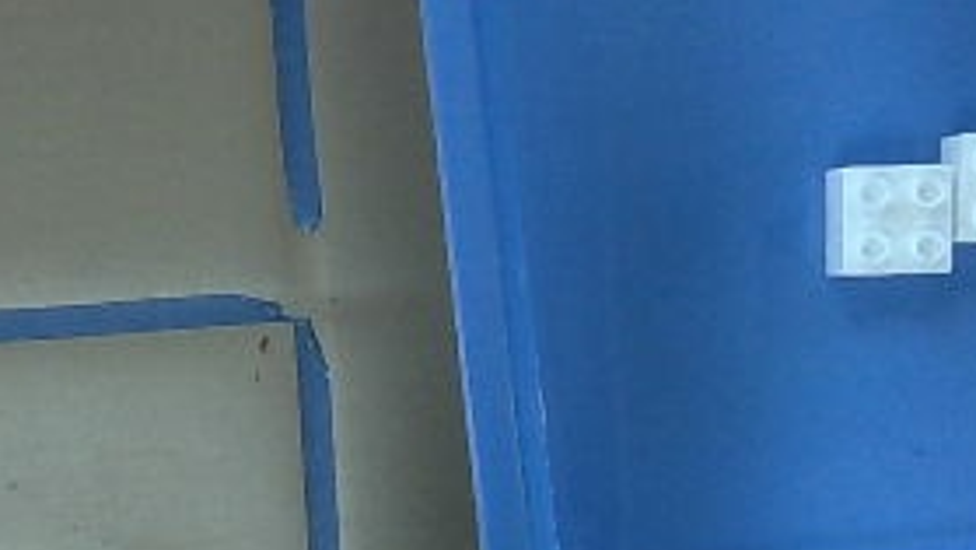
width (the block @ (886,208)) = 0.036 m
the block @ (886,208) depth = 0.477 m
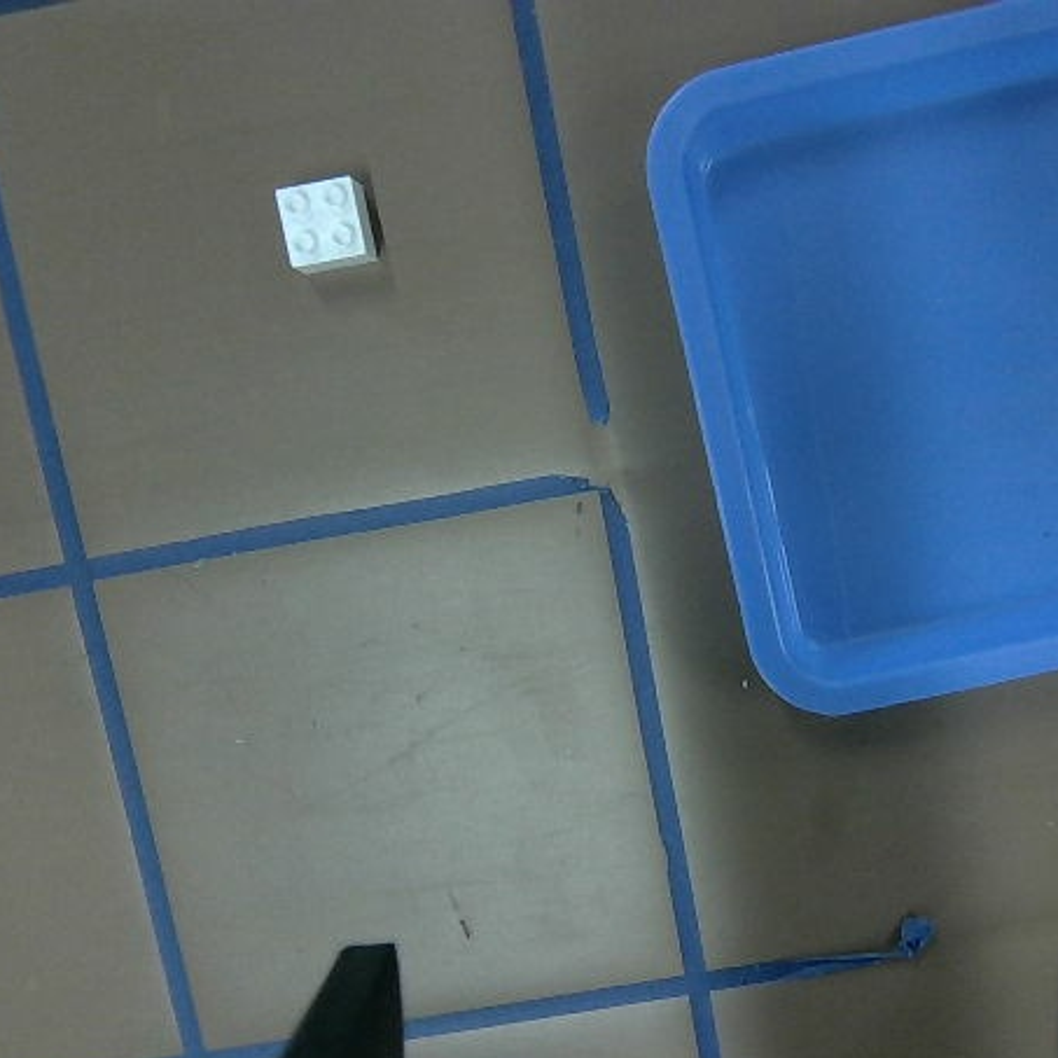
the block depth = 0.444 m
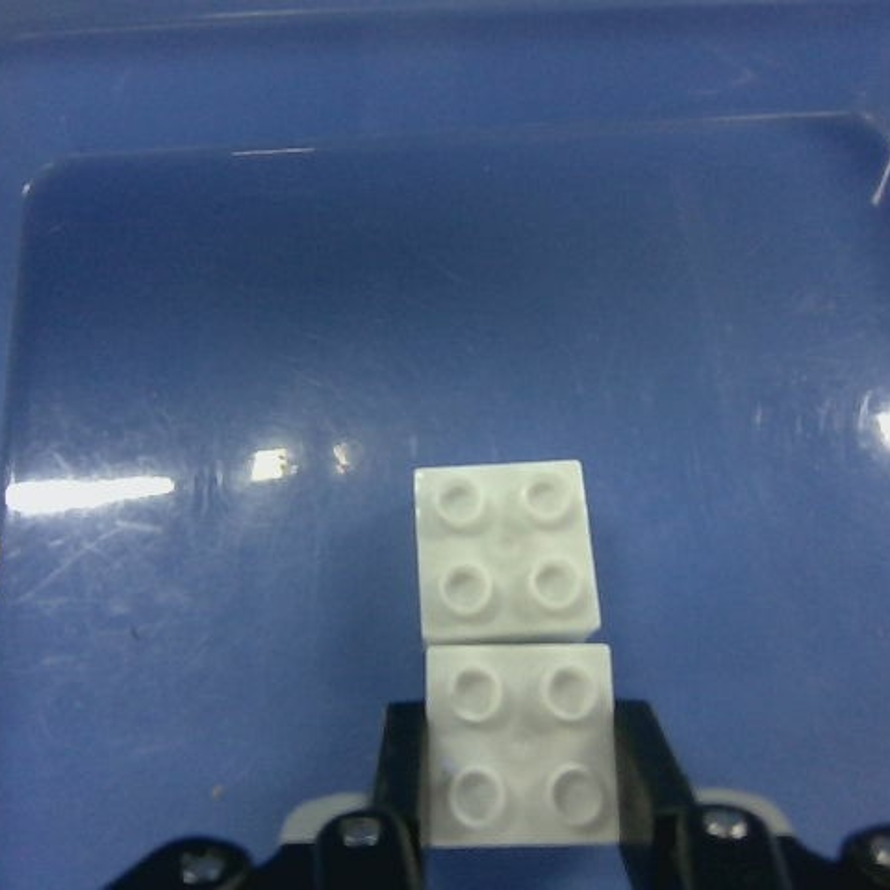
the block @ (507,564) depth = 0.154 m
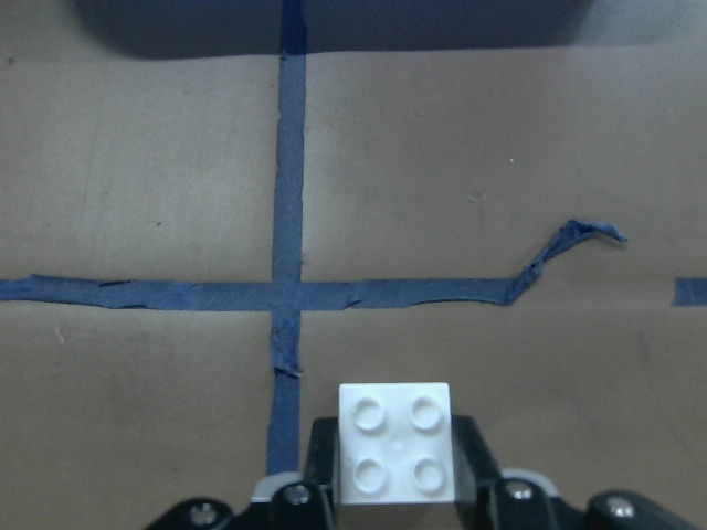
the block depth = 0.147 m
